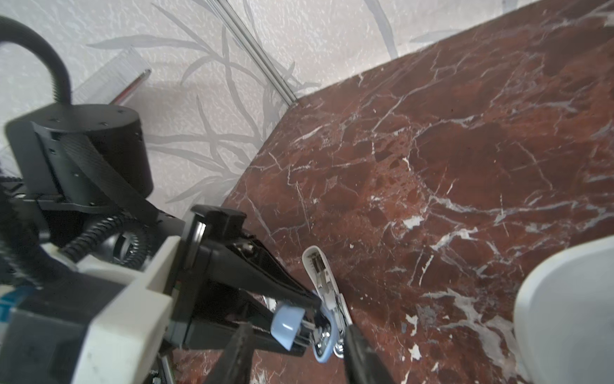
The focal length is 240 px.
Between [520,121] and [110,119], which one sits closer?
[110,119]

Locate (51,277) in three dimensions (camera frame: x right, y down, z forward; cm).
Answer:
(-10.2, 3.2, 8.9)

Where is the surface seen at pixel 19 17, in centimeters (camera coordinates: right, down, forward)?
(-58.7, -33.4, 46.3)

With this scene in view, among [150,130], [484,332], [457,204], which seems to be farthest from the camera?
[150,130]

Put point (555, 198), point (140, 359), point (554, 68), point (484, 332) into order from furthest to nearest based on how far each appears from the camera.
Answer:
point (554, 68)
point (555, 198)
point (484, 332)
point (140, 359)

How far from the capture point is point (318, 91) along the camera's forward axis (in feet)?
2.389

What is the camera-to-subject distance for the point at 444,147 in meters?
0.314

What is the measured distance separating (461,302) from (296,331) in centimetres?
14.8

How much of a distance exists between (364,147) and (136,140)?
340 millimetres

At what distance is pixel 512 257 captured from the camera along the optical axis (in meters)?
0.204

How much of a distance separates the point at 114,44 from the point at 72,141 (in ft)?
2.046

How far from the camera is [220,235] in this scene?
6.78 inches

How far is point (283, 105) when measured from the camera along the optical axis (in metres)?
0.869

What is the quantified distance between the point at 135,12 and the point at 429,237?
798 millimetres

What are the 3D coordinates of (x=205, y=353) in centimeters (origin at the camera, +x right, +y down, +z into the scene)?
(-15.9, 23.6, 35.5)

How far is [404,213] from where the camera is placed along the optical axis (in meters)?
0.290

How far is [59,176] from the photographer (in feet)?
0.487

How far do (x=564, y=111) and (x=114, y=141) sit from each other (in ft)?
1.292

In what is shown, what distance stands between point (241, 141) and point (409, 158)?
576 millimetres

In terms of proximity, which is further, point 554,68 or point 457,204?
point 554,68

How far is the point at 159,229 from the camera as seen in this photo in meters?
0.174

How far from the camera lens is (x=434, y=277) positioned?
22.9 centimetres

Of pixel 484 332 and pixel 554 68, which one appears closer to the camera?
pixel 484 332
